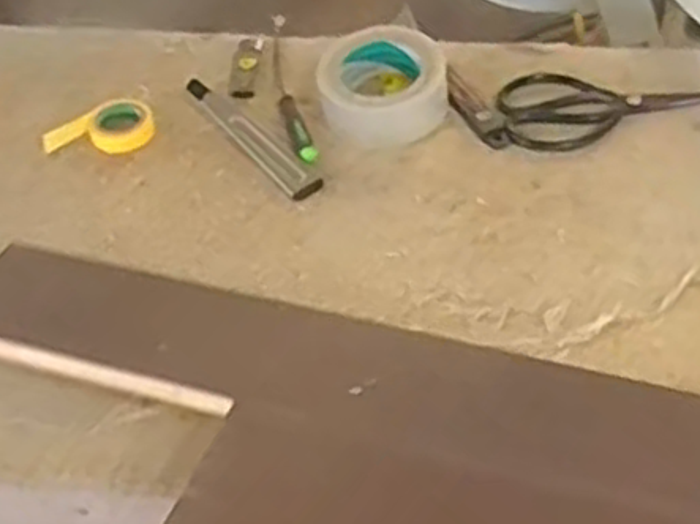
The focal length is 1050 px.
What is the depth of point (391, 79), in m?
0.91
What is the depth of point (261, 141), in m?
0.92
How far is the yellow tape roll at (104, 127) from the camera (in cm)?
93.8
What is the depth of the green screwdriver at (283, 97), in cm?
96.5
